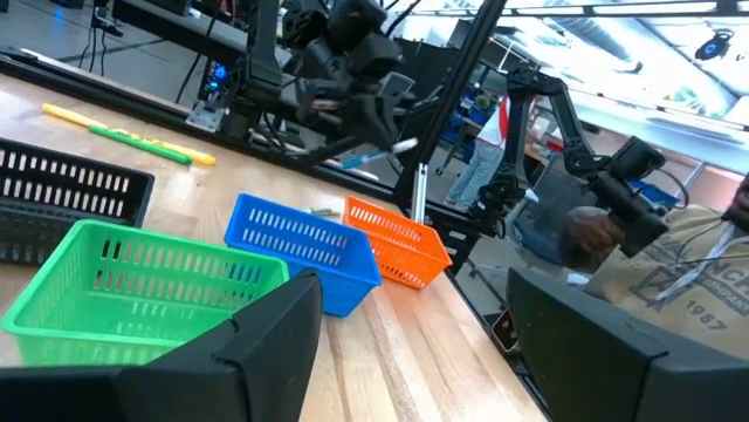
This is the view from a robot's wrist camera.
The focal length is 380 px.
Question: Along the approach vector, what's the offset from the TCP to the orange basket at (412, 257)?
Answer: That'd be 344 mm.

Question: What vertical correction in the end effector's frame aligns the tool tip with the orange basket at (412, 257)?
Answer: Move 163 mm down.

